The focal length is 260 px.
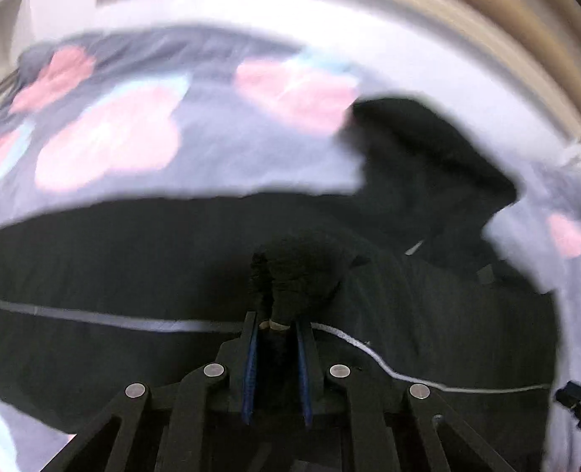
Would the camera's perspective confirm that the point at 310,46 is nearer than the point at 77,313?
No

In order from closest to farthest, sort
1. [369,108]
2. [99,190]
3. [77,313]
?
[77,313]
[99,190]
[369,108]

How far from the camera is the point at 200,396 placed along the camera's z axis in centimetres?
6.0

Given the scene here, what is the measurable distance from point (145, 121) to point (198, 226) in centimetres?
19.6

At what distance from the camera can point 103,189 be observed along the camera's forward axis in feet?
0.702

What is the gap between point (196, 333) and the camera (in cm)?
15.4

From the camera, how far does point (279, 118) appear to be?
1.081ft

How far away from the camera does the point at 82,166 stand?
221 millimetres

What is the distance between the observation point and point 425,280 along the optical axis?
217mm

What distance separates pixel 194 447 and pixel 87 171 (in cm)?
29.9

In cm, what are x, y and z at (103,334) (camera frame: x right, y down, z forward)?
(-13.0, 6.7, 13.6)

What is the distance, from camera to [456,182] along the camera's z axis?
304mm

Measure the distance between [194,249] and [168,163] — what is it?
0.122 meters

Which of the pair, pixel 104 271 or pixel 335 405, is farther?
pixel 104 271

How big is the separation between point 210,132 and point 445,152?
30.2 cm

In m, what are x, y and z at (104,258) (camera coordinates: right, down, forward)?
(-0.146, 0.016, 0.166)

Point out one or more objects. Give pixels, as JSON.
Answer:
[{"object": "jacket", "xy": [297, 271]}]

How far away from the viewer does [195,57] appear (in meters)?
0.374
